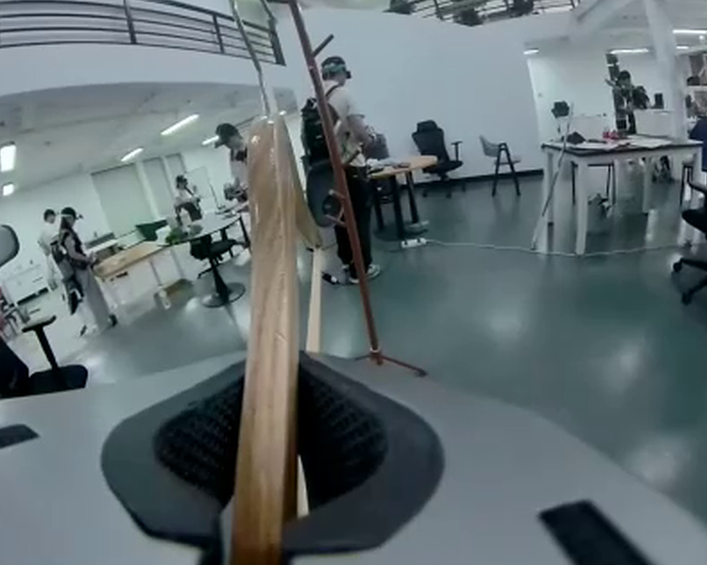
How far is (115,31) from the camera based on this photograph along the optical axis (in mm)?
1422

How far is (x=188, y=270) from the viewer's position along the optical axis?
3576 millimetres

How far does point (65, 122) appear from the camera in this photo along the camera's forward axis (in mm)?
1898

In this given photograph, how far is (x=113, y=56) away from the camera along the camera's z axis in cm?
147.8

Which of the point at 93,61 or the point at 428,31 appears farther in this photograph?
the point at 428,31

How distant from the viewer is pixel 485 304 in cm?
191.6

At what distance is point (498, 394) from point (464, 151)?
13.971ft

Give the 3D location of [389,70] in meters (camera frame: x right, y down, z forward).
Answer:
(0.844, -3.636, 3.952)

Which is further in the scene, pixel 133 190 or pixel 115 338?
pixel 133 190

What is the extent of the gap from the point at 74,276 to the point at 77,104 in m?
2.257

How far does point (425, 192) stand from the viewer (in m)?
4.690

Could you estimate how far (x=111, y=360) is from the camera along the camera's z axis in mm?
1976

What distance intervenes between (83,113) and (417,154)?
5.438 m

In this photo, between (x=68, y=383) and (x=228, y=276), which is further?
(x=228, y=276)

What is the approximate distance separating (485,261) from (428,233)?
35.86 inches

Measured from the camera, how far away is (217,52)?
2.878 meters

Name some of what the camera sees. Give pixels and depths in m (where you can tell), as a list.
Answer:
- hanger [269,347]
- coat stand [333,156]: 0.883 m

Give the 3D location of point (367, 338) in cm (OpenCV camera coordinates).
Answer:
(9.9, 37.4, 187.3)
